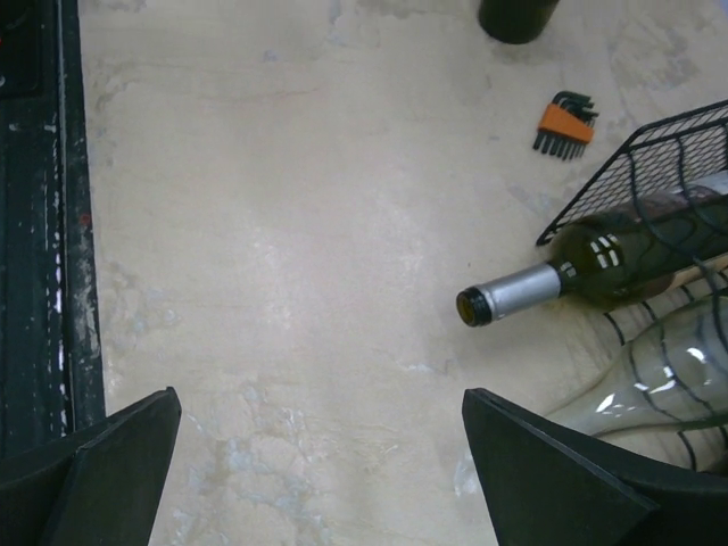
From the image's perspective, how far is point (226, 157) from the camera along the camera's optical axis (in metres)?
0.436

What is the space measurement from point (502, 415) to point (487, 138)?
15.96 inches

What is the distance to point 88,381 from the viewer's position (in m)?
0.347

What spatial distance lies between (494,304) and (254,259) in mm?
191

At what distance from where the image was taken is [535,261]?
0.434 metres

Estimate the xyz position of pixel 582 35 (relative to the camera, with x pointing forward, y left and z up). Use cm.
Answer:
(55.1, -23.5, 25.6)

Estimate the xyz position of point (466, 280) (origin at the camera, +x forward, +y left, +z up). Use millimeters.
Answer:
(418, -84, -6)

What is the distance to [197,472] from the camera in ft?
1.095

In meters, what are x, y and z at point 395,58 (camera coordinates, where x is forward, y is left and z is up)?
(0.506, -0.031, 0.217)

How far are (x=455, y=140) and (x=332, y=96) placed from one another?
0.125 metres

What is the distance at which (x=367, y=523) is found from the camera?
33.6 cm

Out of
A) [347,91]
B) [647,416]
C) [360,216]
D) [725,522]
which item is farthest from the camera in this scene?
[347,91]

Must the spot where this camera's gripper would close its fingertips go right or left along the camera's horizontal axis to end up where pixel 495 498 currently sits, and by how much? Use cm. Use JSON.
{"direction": "right", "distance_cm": 4.5}

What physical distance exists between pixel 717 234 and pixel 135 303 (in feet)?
1.421

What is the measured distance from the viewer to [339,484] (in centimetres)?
34.3

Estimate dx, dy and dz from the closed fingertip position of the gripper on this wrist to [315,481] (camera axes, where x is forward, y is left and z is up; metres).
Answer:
(0.197, 0.021, -0.108)

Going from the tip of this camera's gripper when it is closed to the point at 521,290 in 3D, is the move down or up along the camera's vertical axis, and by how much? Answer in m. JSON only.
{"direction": "up", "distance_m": 0.025}

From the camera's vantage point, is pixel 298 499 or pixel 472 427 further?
pixel 298 499

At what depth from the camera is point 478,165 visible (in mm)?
466

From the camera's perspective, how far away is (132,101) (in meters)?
0.448

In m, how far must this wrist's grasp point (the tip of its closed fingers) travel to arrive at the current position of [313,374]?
0.231

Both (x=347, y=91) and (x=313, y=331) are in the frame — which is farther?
(x=347, y=91)

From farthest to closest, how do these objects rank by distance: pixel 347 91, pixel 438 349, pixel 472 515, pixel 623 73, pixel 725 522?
pixel 623 73
pixel 347 91
pixel 438 349
pixel 472 515
pixel 725 522

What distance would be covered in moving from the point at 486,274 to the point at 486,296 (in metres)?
0.083

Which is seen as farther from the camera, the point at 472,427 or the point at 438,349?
the point at 438,349

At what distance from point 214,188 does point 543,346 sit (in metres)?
0.304

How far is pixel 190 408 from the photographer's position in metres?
0.350
